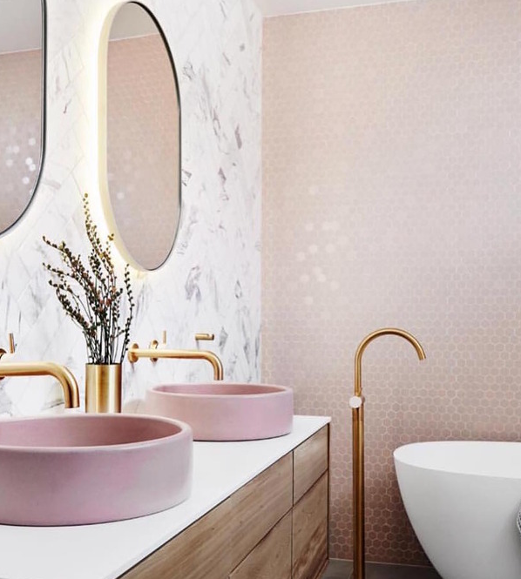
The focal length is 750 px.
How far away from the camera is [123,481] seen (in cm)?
112

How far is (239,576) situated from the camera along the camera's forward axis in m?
1.49

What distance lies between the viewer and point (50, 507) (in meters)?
1.08

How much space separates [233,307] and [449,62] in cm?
145

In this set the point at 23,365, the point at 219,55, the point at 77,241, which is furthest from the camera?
the point at 219,55

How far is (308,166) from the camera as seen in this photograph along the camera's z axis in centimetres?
349

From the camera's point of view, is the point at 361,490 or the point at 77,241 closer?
the point at 77,241

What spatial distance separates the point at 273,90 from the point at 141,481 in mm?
2704

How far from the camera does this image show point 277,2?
3401 mm

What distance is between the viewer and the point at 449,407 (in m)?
3.28

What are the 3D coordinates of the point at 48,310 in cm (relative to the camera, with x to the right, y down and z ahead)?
(-49, 5, 171)

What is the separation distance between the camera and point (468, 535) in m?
2.53

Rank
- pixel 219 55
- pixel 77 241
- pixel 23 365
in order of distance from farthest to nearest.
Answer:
pixel 219 55, pixel 77 241, pixel 23 365

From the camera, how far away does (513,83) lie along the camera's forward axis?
3268mm

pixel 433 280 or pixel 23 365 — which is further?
pixel 433 280

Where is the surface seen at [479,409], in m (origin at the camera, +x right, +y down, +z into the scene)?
(0.94, 0.52, 3.25)

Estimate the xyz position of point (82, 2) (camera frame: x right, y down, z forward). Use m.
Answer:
(-0.44, -0.71, 1.87)

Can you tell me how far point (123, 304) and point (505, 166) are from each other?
76.2 inches

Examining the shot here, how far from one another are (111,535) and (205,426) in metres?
0.84

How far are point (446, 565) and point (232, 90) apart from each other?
198cm

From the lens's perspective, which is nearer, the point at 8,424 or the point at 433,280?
the point at 8,424

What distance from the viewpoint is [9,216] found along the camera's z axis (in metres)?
1.56

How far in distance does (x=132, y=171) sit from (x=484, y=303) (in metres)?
1.78
